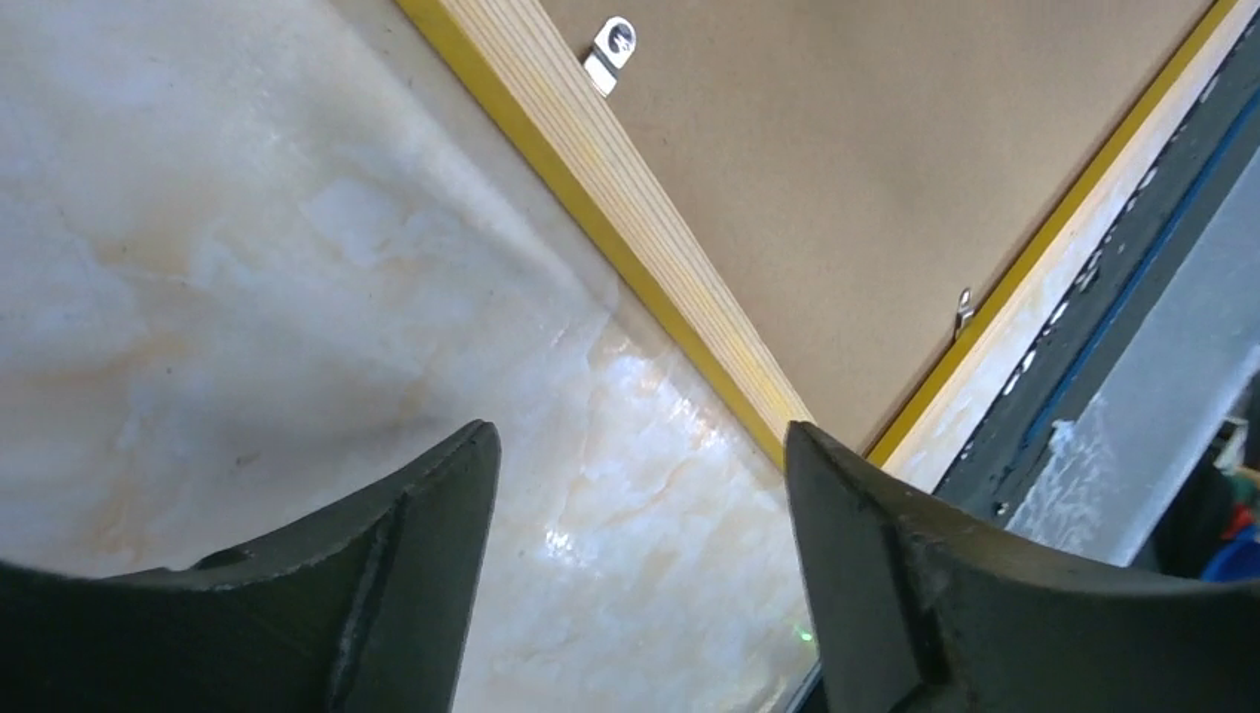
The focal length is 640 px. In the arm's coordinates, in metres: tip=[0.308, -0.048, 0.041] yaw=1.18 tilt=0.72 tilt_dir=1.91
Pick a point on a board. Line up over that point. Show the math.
Board: pixel (878, 165)
Going straight down, the gripper lands at: (575, 387)
Offset right in the picture ≈ 0.113 m
Offset up in the picture ≈ 0.051 m
Picture right, in the arm's axes = (cos(yaw), sin(yaw)) = (cos(1.18), sin(1.18)) = (0.381, 0.925)
Picture up, in the arm's axes = (-sin(yaw), cos(yaw)) = (-0.925, 0.381)
Move = offset right × picture right + offset up × picture up = 0.113 × (0.381, 0.925) + 0.051 × (-0.925, 0.381) = (-0.004, 0.124) m
New position = tip + move = (0.308, -0.048) + (-0.004, 0.124) = (0.304, 0.076) m
Distance to move = √((-0.004)² + 0.124²) = 0.124 m
Lined up already (within 0.02 m)? 0.124 ≥ 0.02, so no
